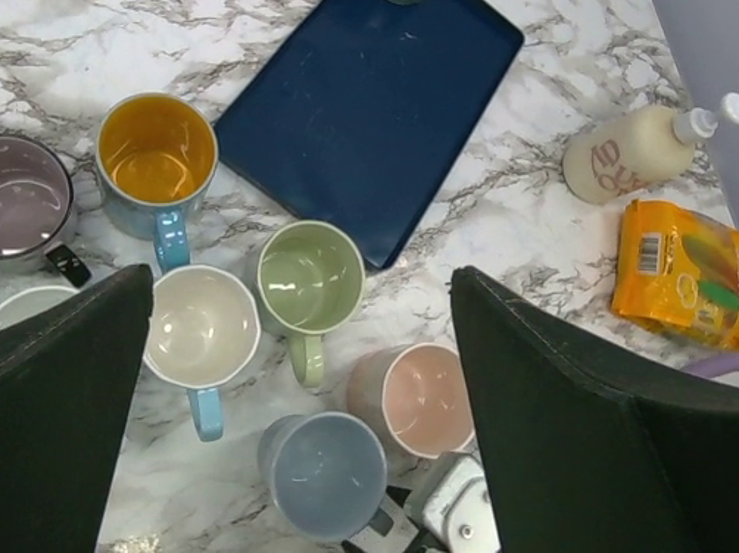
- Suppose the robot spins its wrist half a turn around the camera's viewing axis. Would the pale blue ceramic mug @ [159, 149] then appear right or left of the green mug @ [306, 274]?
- right
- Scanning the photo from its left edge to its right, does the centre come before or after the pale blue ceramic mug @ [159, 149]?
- after
